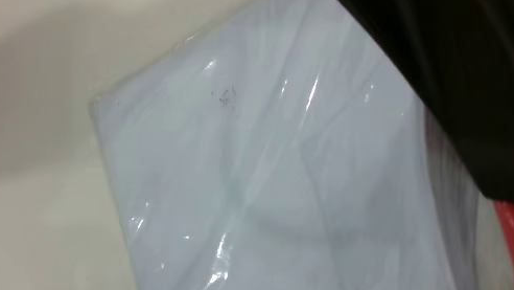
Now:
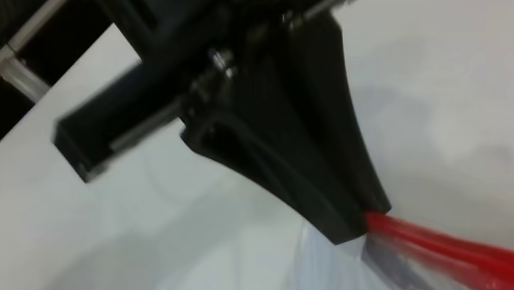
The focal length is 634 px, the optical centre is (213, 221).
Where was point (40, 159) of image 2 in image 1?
out of view
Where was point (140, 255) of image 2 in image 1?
[115, 25]
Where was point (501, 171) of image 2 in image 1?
out of view
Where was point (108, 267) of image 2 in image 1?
[69, 34]
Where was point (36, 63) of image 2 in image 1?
out of view
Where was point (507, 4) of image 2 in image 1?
out of view
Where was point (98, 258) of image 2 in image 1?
[56, 19]
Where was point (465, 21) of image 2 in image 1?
out of view
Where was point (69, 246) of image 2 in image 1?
out of view
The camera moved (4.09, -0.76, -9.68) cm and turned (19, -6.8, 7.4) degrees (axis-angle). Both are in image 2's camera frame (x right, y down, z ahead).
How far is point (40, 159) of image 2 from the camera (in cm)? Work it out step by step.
Match in image 1: out of view, so can't triangulate
Depth ~ 71.5 cm
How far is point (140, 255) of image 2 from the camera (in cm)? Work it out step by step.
Match in image 1: (115, 25)
Lens distortion: small
Corrected for the turn = (115, 25) rotated by (-19, 6.8, -7.4) degrees = (184, 250)
Shift in x = 184 - 140 = 44 px
Pixels from centre = 184 - 213 = -29 px
Depth = (focal length * move right - pixels from centre * move ahead) / shift = (634 * 4.09 - (-29) * (-9.68)) / 44 = (2593.06 - 280.72) / 44 = 2312.34 / 44 = 52.6 cm
